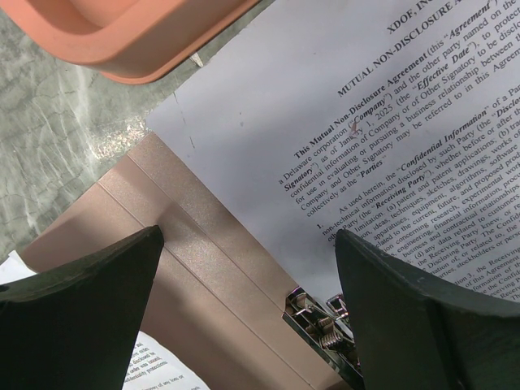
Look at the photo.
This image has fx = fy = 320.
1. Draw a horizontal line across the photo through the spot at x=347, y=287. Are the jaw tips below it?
No.
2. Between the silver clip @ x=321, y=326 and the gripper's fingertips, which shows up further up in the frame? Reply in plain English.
In the frame, the gripper's fingertips appear further up.
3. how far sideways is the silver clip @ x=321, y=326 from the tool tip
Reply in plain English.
To be in line with the silver clip @ x=321, y=326, the fingertips should slide 1.5 inches to the right.
